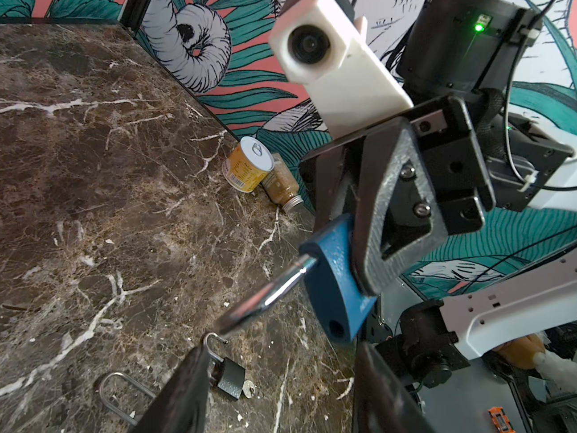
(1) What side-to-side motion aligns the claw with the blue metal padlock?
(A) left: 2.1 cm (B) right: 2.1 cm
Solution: B
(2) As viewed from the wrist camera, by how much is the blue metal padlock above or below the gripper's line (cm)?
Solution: up: 1.0 cm
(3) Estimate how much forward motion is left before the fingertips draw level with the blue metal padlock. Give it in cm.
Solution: 2.1 cm
